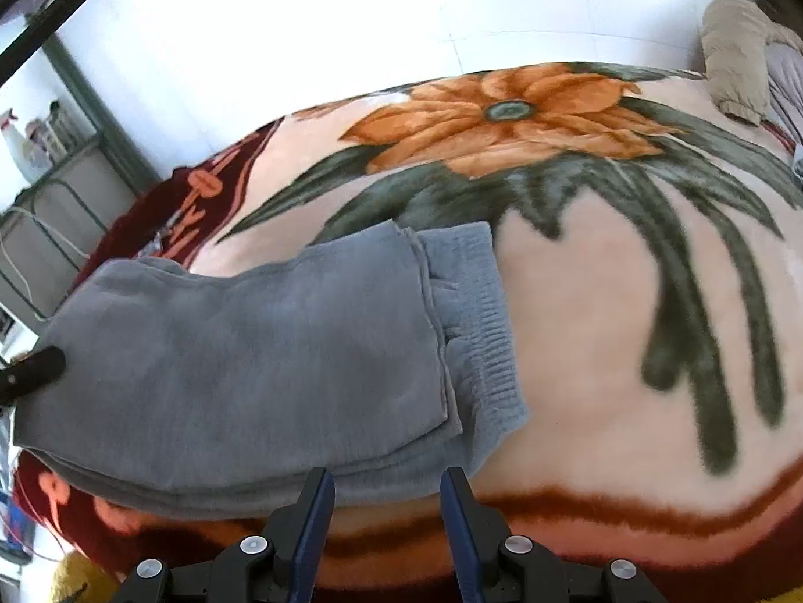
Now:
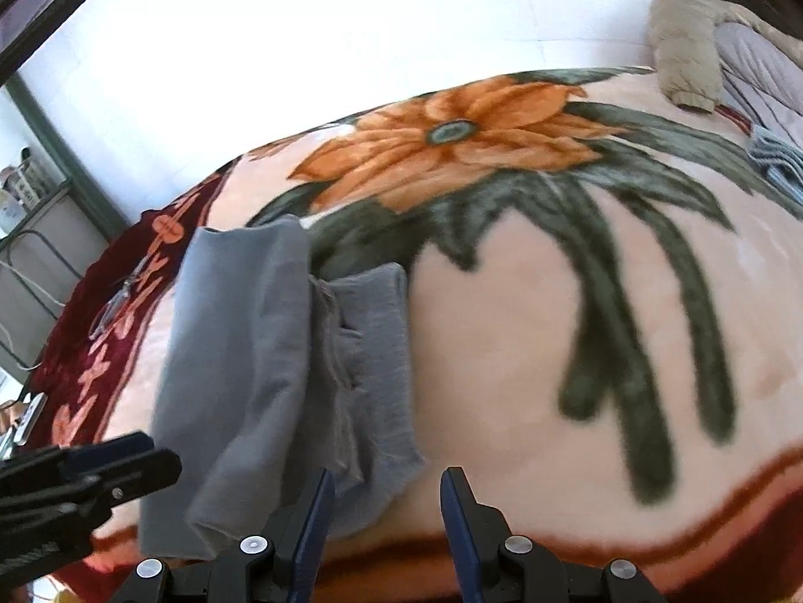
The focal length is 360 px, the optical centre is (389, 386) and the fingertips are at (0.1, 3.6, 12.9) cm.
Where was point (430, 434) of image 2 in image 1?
[529, 388]
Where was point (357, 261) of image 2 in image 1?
[436, 218]
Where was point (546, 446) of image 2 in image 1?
[630, 410]
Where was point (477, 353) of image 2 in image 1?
[568, 316]
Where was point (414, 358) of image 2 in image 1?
[508, 314]
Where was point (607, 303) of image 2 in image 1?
[682, 286]
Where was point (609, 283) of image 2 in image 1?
[682, 269]
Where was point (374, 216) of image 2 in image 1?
[445, 180]
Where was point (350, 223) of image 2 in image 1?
[419, 184]
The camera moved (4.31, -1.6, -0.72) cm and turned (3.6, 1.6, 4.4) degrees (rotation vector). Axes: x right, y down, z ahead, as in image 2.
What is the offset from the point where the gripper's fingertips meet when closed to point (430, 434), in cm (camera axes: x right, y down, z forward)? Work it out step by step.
Match in image 1: (529, 388)
Lens distortion: small
Without the rotation = (529, 388) rotated by (-3.6, -1.6, -4.4) degrees = (518, 400)
Parallax in x = 518 - 430 = 88 px
Pixels from centre = 518 - 389 = 129 px
Depth = (focal length × move right - pixels from centre × move ahead) / parallax = (360 × 4.31 - 129 × (-0.72)) / 88 = (1551.6 - (-92.88)) / 88 = 1644.48 / 88 = 18.7 cm
Right of the camera = (x - centre x) × depth / focal length = (430 - 389) × 18.7 / 360 = 2.1 cm
Down from the camera = (y - centre y) × depth / focal length = (434 - 386) × 18.7 / 360 = 2.5 cm
From the fingertips = (right, down, depth) - fingertips = (2.1, 2.5, 18.7) - (0.1, 3.6, 12.9) = (2.0, -1.1, 5.8) cm
If I closed now, would that point be between the fingertips? no
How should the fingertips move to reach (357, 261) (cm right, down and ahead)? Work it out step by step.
Match in image 1: (436, 218)
Lens distortion: too large to triangulate
Estimated depth ≈ 26.5 cm
Right of the camera ≈ -2.5 cm
Down from the camera ≈ -9.7 cm
From the fingertips = (right, down, depth) - fingertips = (-2.5, -9.7, 26.5) - (0.1, 3.6, 12.9) = (-2.6, -13.3, 13.6) cm
If I closed now, would that point be between the fingertips? no
